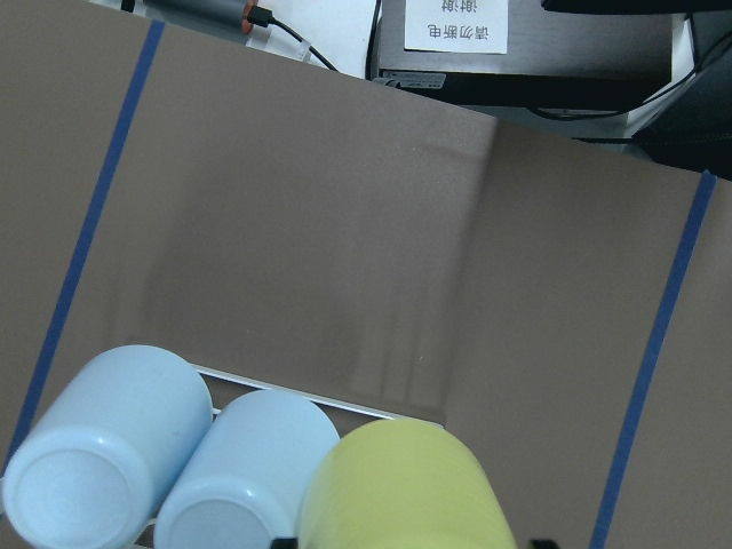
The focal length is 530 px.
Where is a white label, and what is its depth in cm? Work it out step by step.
Position in the image: (438, 25)
Edges: (405, 26), (507, 26)
Size in pixels = 507 - 405 = 102 px
Actual size: about 7.9 cm
Depth = focal length * actual size / size in pixels = 530 * 7.9 / 102 = 41.0 cm
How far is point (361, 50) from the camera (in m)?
0.476
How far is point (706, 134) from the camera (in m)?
0.435
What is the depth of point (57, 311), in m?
0.368
